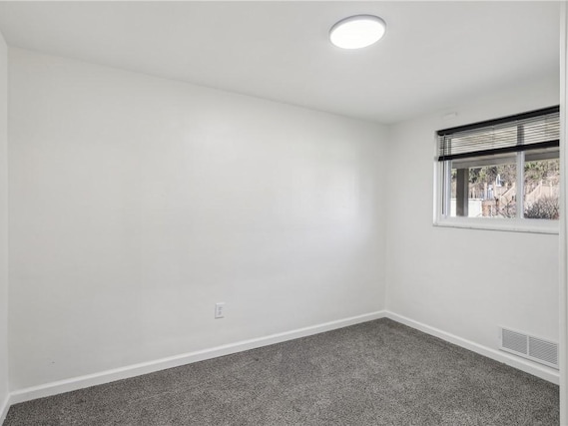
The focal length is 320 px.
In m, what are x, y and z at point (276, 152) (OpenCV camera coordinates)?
(-0.08, -0.59, 3.07)

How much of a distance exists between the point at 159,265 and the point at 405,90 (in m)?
2.55

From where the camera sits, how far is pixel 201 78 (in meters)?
2.50

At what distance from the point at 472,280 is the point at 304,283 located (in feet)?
5.19

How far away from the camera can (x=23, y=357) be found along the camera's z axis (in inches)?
80.4

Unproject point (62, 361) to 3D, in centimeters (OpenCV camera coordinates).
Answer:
(-156, 105, 216)

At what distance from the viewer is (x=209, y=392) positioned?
223cm

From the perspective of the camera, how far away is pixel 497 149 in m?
2.95

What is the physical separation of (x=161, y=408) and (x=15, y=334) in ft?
3.55

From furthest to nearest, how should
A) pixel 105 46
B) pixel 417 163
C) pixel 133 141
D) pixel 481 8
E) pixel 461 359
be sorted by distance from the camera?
pixel 417 163
pixel 461 359
pixel 133 141
pixel 105 46
pixel 481 8

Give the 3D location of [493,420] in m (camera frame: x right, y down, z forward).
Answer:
(1.31, 1.30, 2.04)

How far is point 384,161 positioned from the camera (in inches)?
153

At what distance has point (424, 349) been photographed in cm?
301

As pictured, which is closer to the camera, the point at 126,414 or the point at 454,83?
the point at 126,414

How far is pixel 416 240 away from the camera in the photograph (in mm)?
3585

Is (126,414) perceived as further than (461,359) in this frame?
No

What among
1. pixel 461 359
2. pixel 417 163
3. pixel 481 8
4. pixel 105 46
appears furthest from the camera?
pixel 417 163

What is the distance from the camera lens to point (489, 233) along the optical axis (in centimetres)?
296

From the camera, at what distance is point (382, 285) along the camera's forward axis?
3904mm

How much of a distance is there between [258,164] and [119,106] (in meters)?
1.23

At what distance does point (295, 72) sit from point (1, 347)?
270 centimetres

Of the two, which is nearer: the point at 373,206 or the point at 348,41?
the point at 348,41

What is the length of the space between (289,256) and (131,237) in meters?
1.49
